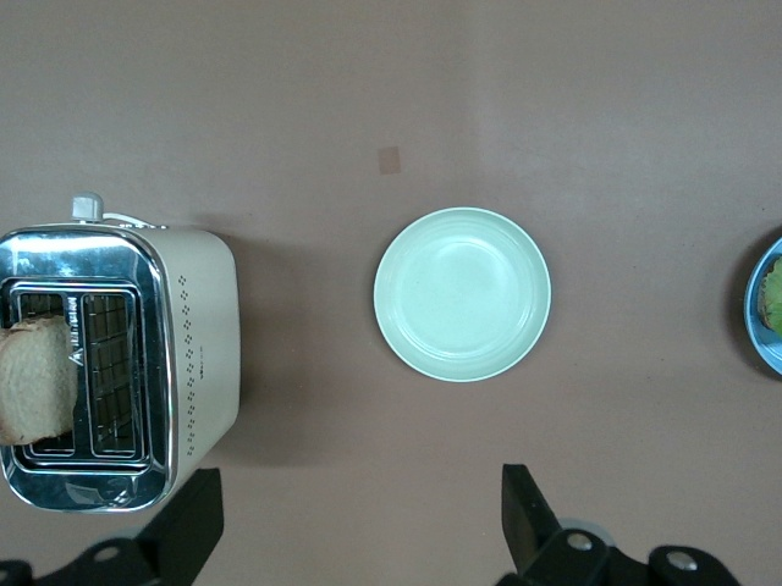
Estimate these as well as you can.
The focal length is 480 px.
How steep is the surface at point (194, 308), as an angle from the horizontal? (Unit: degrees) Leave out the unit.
88

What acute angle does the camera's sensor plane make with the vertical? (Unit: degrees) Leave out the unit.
83

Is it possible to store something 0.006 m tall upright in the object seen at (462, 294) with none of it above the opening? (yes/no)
yes

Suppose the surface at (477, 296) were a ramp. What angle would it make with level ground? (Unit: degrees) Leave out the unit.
1

